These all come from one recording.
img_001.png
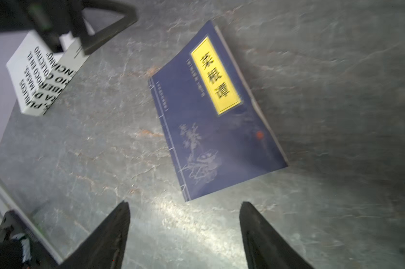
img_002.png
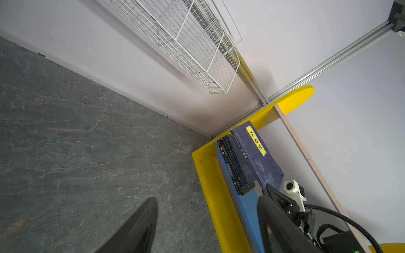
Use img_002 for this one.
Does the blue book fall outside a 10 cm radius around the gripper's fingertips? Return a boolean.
True

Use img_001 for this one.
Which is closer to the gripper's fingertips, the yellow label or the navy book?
navy book

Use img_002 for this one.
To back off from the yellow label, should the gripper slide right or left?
left

